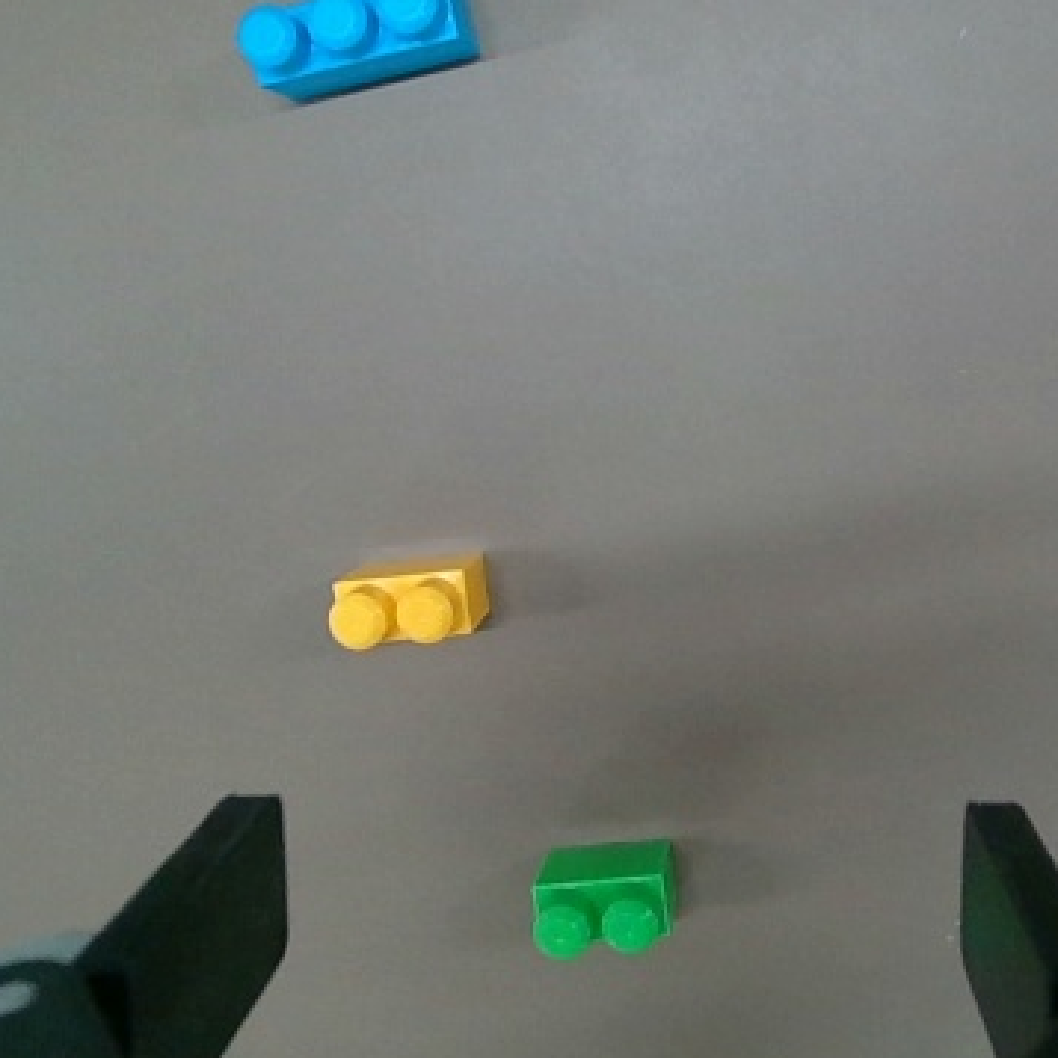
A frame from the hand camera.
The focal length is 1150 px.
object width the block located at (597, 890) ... 64 mm
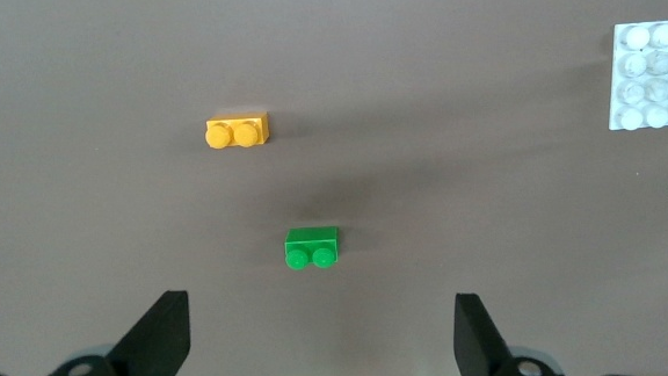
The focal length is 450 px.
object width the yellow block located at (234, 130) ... 35 mm
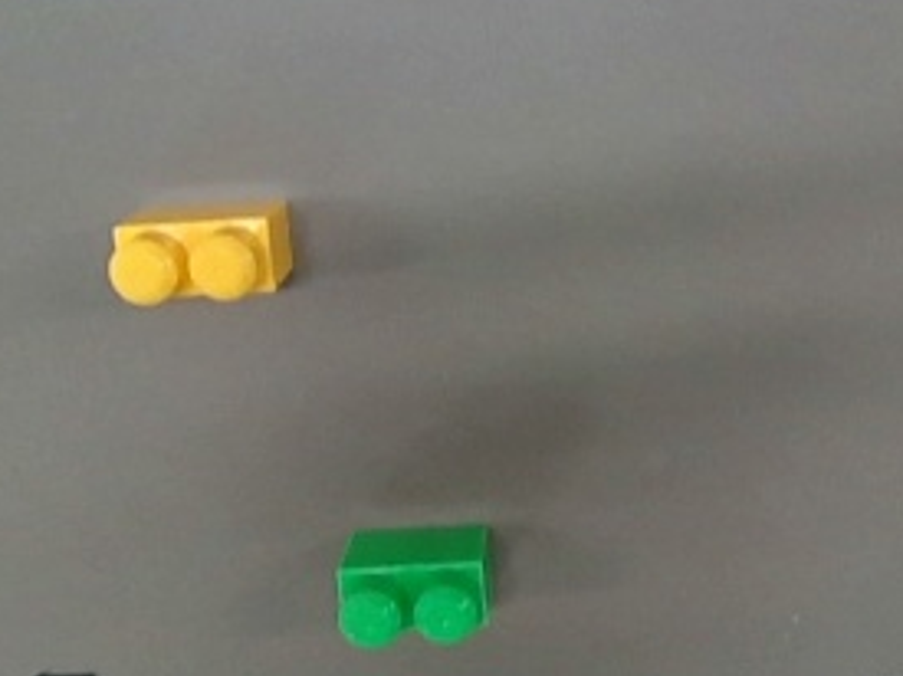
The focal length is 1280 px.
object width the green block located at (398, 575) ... 63 mm
